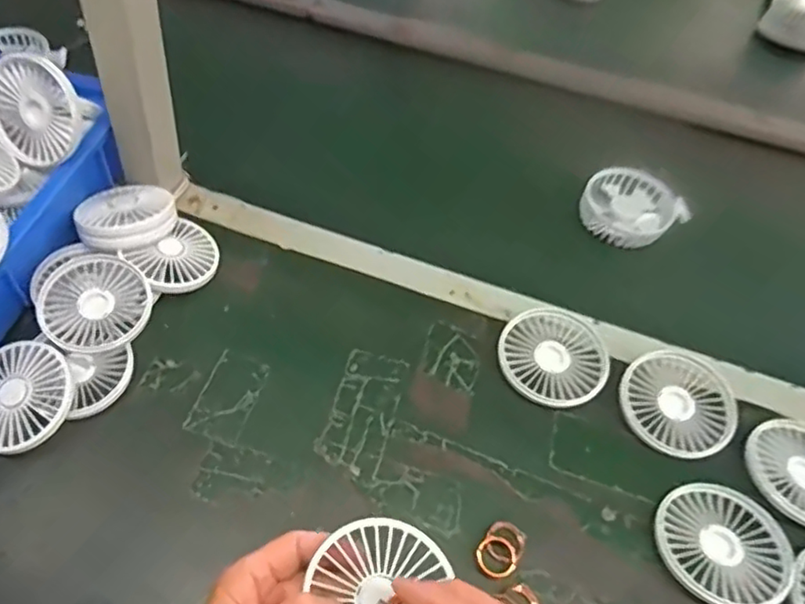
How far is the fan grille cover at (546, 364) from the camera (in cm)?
52.5
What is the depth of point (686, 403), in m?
0.49
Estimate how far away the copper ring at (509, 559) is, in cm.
43.6
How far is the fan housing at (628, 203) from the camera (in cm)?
64.1
